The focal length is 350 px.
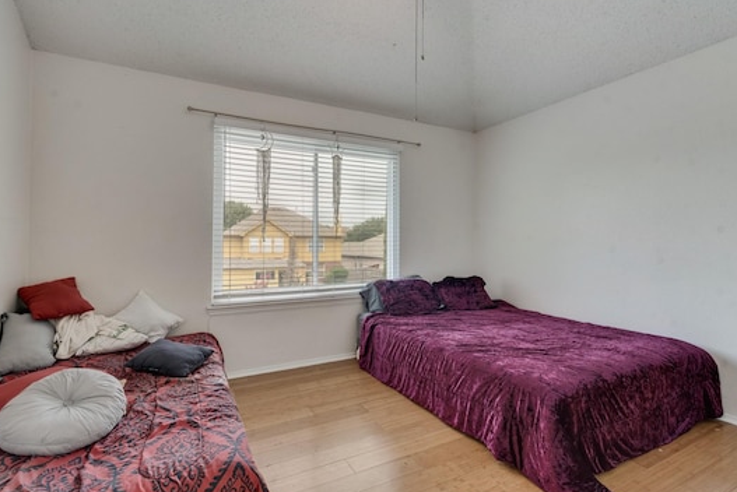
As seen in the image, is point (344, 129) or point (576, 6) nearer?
point (576, 6)

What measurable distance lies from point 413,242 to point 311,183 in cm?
131

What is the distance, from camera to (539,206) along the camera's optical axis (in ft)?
12.1

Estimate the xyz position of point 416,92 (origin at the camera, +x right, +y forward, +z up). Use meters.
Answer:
(0.45, 3.44, 1.47)

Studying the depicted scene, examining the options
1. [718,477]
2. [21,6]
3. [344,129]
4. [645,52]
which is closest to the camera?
[718,477]

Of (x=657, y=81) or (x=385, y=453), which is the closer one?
(x=385, y=453)

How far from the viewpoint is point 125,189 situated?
2679mm

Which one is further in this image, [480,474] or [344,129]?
[344,129]

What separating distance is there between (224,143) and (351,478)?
8.81 feet

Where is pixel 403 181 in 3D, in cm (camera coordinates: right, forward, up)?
(38, 391, 71)

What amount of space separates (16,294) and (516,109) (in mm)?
4493

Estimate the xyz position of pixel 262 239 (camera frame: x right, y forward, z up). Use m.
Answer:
(-0.98, 3.20, 0.06)

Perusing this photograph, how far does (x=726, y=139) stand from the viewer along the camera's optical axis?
8.04ft

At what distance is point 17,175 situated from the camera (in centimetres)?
221

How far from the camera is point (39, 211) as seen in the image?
8.03 feet

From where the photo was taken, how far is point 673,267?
8.83 feet

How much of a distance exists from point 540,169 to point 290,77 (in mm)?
2607

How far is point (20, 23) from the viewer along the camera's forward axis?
7.32ft

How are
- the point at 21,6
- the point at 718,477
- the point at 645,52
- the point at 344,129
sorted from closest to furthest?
the point at 718,477 < the point at 21,6 < the point at 645,52 < the point at 344,129

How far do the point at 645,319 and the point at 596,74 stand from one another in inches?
80.1

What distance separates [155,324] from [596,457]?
2895 mm

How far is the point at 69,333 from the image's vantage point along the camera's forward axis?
222 cm

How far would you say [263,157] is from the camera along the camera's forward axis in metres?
3.19
